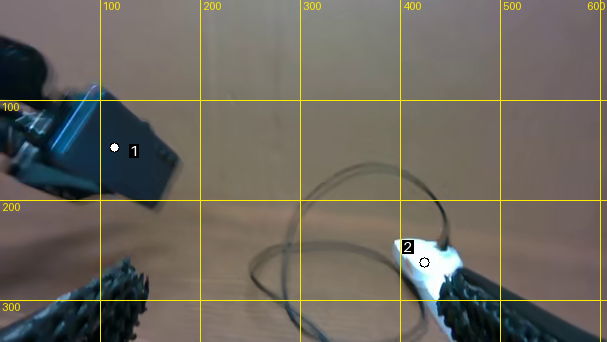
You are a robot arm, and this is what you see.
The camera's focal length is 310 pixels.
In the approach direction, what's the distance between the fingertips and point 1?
21.9 cm
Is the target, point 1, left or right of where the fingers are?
left
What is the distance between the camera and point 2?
39.9 cm
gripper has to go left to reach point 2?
no
